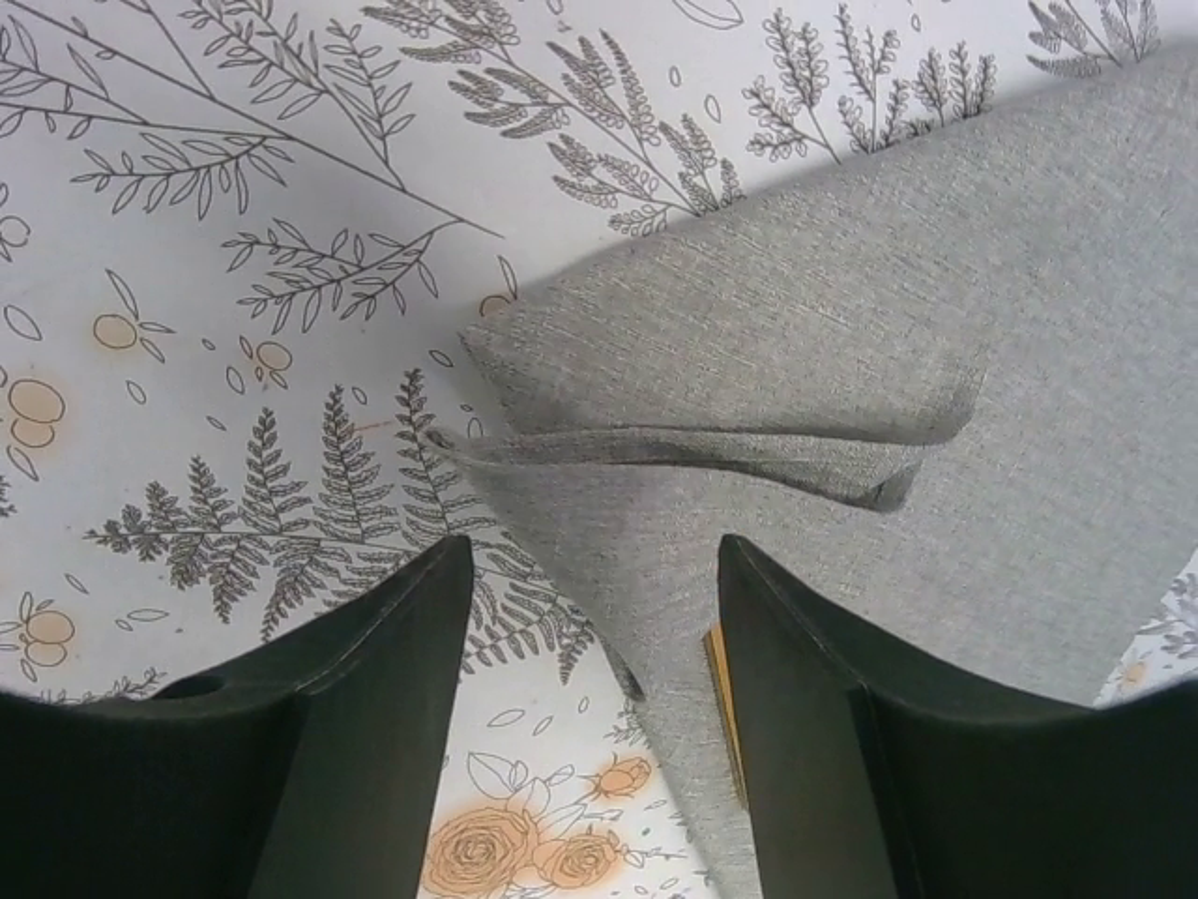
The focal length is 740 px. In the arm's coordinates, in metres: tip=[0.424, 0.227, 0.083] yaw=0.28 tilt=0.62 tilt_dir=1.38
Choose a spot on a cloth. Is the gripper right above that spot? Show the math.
Cloth: pixel (820, 326)
Spot straight below the gripper: (559, 503)
Gap right in the image ~ 0.090 m
Gap up in the image ~ 0.032 m
Image right, in the arm's axes = (cos(yaw), sin(yaw)) = (cos(0.28), sin(0.28)) = (0.961, 0.276)
Image up, in the arm's axes = (-sin(yaw), cos(yaw)) = (-0.276, 0.961)
Move = gap right * image right + gap up * image up = 0.090 * (0.961, 0.276) + 0.032 * (-0.276, 0.961) = (0.078, 0.056) m
Target = tip + move = (0.424, 0.227) + (0.078, 0.056) = (0.502, 0.283) m
Length of the move = sqrt(0.078**2 + 0.056**2) = 0.096 m
Lined up (within 0.02 m)? 0.096 >= 0.02, so no
